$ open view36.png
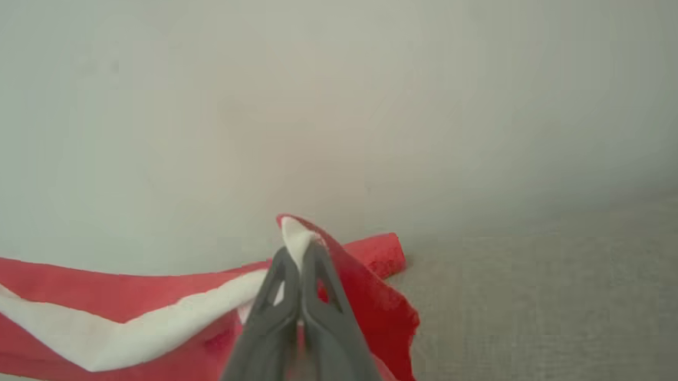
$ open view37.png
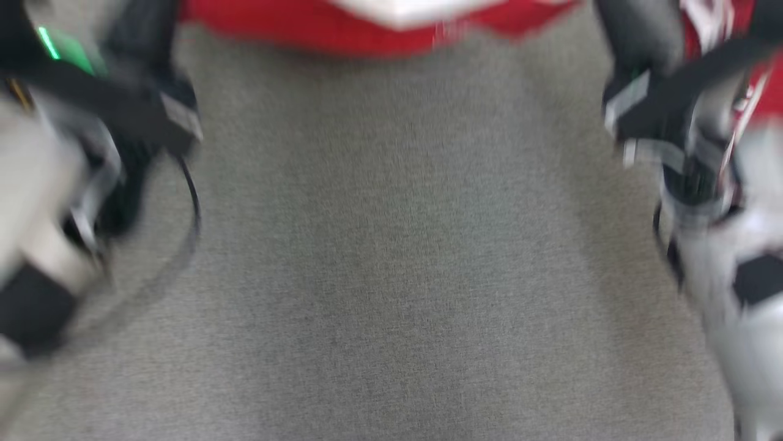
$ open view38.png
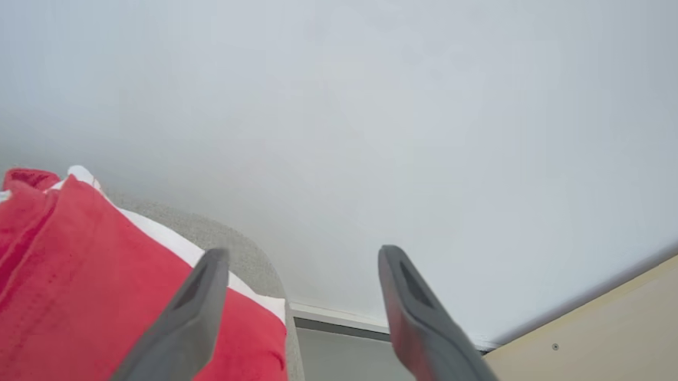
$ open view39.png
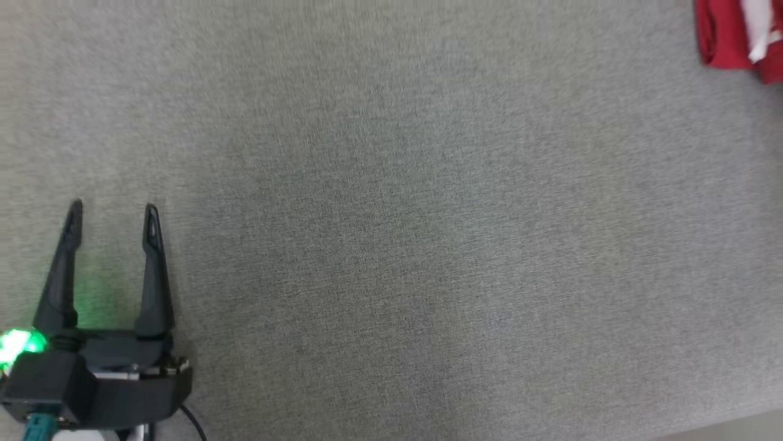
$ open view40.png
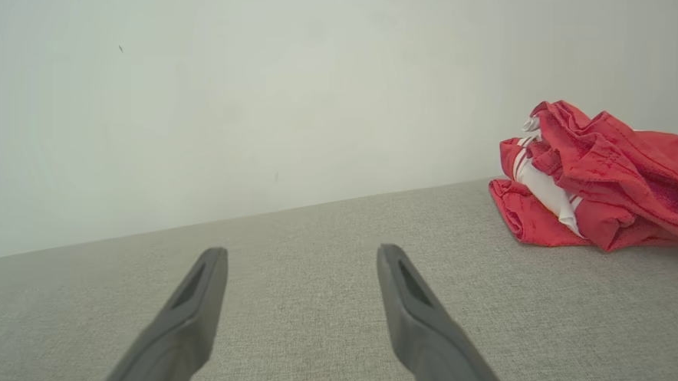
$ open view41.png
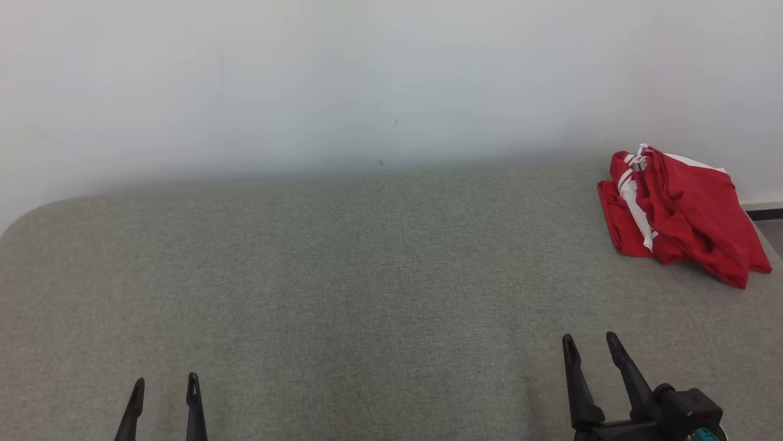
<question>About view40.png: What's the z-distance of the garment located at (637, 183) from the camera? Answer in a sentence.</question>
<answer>Measured from the camera, the garment located at (637, 183) is 27.6cm away.</answer>
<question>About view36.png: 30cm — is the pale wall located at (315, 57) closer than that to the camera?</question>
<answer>No.</answer>
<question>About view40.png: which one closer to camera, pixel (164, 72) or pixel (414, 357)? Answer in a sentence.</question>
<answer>Looking at pixel (164, 72) and pixel (414, 357), what sits nearer the lens is pixel (414, 357).</answer>
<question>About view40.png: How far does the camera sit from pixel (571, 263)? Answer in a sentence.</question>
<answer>Pixel (571, 263) appears at a camera distance of 29.4cm.</answer>
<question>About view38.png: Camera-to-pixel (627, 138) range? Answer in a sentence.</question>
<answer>The estimated depth of pixel (627, 138) from the camera is 47.5cm.</answer>
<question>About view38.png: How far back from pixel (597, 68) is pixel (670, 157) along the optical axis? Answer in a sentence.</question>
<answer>Along the optical axis, pixel (670, 157) is offset behind pixel (597, 68) by 8.4cm.</answer>
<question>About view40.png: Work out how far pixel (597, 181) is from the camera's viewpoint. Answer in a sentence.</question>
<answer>Measured from the camera, pixel (597, 181) is 28.2cm away.</answer>
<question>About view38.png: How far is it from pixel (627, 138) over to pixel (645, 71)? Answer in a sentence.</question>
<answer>The direct distance between pixel (627, 138) and pixel (645, 71) works out to 8.4cm.</answer>
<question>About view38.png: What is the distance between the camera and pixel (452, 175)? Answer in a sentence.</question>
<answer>The camera is separated from pixel (452, 175) by 48.1cm.</answer>
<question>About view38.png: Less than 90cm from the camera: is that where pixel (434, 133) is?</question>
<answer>Yes.</answer>
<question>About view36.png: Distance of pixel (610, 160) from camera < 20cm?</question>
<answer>No.</answer>
